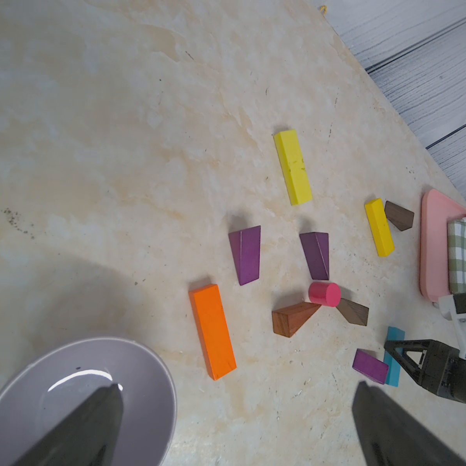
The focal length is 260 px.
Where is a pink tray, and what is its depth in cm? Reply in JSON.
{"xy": [440, 209], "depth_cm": 57.4}
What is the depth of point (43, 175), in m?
0.213
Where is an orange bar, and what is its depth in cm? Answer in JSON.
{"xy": [204, 296], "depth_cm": 26.8}
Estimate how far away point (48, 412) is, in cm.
19.7
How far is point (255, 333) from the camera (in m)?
0.314
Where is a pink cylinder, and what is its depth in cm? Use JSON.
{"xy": [323, 292], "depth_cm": 34.0}
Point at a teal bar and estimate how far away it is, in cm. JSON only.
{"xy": [396, 334], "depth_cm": 45.0}
